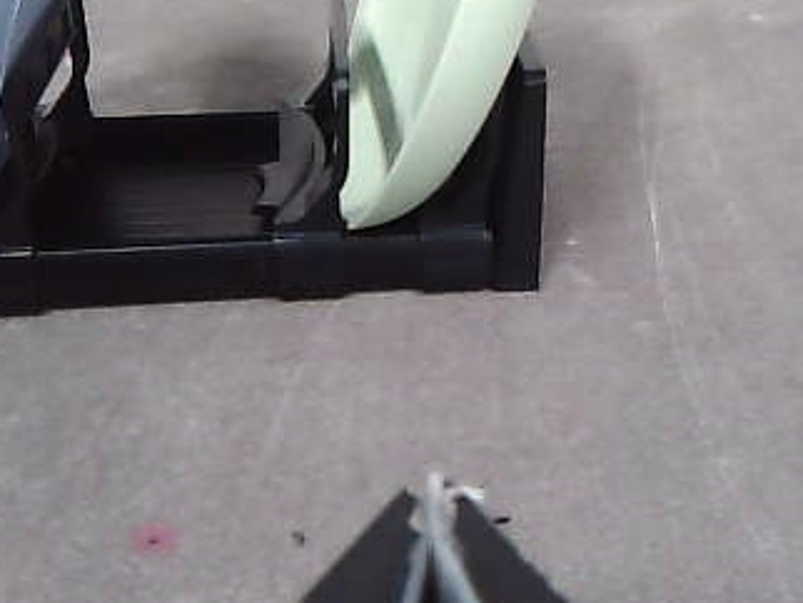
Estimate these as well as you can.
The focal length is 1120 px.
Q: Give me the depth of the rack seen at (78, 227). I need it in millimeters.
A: 411 millimetres
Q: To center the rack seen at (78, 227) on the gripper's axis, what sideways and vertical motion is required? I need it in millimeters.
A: 133 millimetres to the left, then 52 millimetres down
